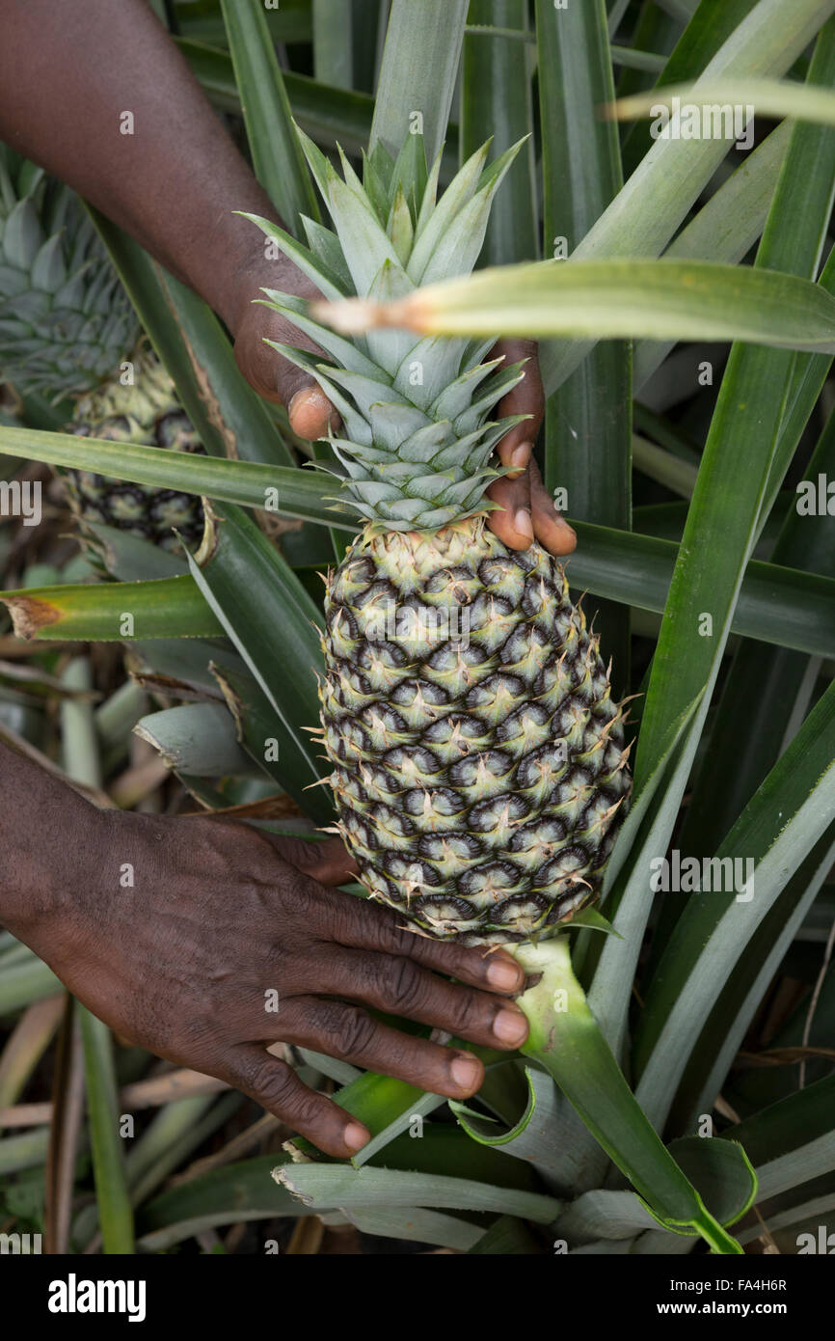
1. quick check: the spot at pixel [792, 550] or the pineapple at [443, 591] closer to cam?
the pineapple at [443, 591]
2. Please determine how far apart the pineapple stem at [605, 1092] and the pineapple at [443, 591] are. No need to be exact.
around 22 cm
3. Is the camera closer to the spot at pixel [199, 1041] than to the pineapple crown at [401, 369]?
no
